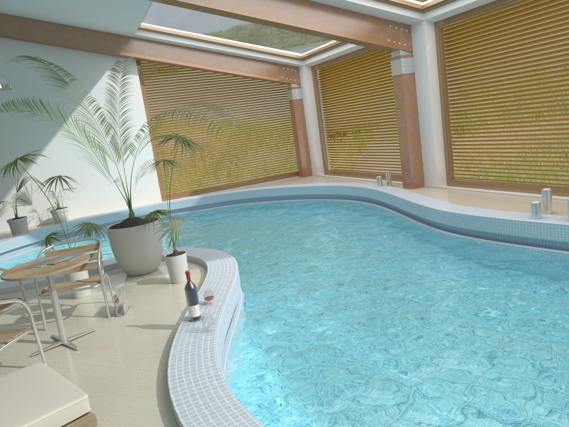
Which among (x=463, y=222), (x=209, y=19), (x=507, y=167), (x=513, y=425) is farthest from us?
(x=209, y=19)

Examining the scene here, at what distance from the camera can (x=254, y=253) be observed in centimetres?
747

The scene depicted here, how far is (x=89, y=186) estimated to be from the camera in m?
12.2

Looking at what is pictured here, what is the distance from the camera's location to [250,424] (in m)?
2.63

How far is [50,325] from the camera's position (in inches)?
190

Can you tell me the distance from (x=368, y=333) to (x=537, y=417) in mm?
1591

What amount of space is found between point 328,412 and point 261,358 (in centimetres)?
100

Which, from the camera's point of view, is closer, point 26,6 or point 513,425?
point 513,425

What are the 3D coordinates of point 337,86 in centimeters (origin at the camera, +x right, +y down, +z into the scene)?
(138, -335, 1300)

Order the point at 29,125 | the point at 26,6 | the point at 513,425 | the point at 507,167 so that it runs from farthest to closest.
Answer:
the point at 507,167, the point at 29,125, the point at 26,6, the point at 513,425

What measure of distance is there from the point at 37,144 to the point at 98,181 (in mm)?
1598

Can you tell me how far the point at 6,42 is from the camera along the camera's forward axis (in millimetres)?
11214

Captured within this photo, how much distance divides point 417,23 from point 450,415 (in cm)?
774

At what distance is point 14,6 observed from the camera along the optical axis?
1027 centimetres

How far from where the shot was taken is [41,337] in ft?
14.9

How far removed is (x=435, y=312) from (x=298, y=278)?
1941 millimetres

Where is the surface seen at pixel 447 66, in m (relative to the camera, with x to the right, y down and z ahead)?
(3.03, -2.74, 9.19)

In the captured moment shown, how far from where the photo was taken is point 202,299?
471 cm

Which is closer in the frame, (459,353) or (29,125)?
(459,353)

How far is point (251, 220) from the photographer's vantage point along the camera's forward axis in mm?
10171

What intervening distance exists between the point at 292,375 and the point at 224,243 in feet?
16.1

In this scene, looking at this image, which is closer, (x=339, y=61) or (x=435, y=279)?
(x=435, y=279)

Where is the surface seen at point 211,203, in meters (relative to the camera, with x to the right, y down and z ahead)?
(-1.85, -0.25, 12.57)
